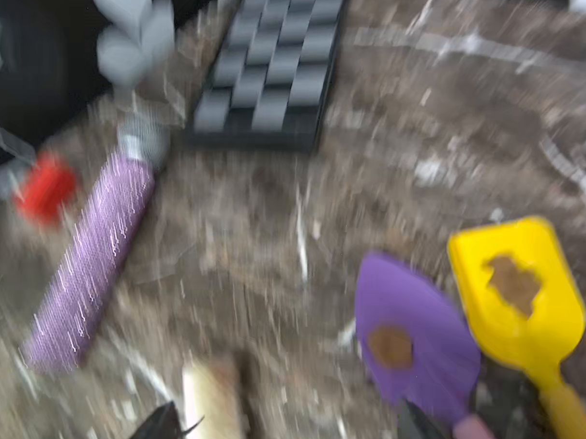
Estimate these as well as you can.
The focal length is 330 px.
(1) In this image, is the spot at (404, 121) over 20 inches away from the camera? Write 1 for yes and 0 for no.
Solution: 0
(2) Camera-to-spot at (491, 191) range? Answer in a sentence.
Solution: The spot at (491, 191) sits about 10.7 inches away.
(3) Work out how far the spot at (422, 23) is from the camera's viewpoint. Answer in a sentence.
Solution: That's 15.1 inches.
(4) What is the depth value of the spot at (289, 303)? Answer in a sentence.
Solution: It's about 10.0 inches away.
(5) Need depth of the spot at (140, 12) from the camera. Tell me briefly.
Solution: Depth: 18.8 inches.
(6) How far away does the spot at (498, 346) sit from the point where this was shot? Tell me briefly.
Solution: Maybe 8.3 inches.
